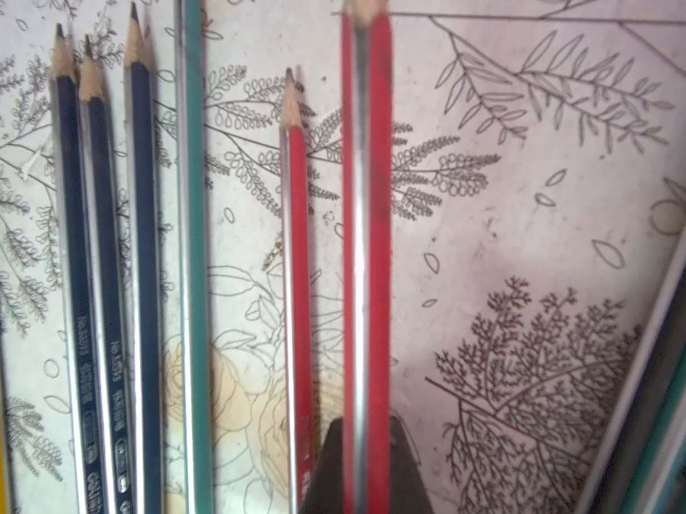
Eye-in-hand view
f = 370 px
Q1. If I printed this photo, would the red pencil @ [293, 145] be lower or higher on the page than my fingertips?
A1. Higher

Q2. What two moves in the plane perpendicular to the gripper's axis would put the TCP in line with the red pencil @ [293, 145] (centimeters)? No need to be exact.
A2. 2 centimeters to the left, then 6 centimeters up

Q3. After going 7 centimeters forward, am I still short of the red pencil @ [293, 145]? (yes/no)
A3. No

